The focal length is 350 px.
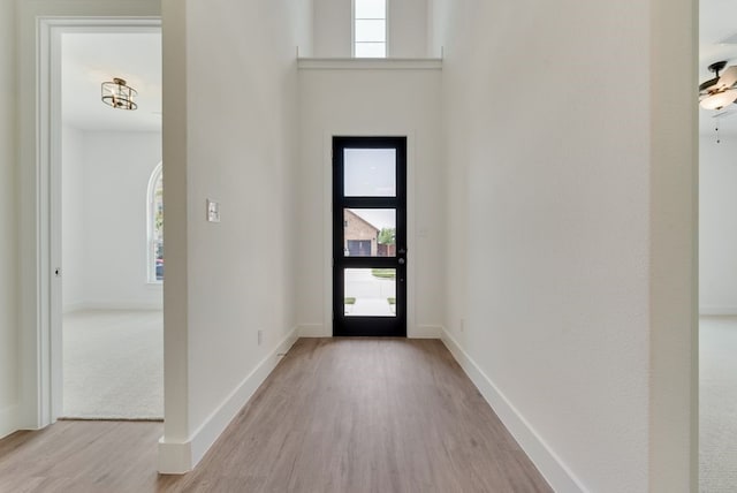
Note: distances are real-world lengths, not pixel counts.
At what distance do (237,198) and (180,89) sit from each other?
0.80 metres

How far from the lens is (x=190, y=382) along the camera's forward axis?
1.69 m

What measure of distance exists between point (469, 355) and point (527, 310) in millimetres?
1235

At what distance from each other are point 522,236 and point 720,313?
583 cm

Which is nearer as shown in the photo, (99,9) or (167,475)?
(167,475)

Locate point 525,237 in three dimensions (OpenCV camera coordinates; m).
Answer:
(0.83, -0.05, 1.86)

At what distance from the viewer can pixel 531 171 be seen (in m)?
1.80

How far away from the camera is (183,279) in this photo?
1.67m

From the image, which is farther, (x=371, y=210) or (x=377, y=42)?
(x=377, y=42)

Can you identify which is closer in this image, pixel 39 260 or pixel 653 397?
pixel 653 397

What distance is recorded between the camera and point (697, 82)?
0.99 metres

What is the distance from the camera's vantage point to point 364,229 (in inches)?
164

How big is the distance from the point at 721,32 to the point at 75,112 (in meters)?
7.79

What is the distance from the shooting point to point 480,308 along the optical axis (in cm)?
263

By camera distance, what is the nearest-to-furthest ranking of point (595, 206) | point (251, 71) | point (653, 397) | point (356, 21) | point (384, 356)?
point (653, 397), point (595, 206), point (251, 71), point (384, 356), point (356, 21)

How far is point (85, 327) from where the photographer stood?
15.2 feet

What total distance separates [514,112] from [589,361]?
138 cm

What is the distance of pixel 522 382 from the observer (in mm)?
1895

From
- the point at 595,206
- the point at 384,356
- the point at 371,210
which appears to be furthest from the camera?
the point at 371,210

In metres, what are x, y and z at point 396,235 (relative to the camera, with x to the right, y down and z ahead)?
(0.33, -0.13, 4.15)

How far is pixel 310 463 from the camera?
172 centimetres

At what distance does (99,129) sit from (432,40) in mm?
5572

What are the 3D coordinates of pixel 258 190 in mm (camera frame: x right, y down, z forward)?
(-859, -436, 2758)
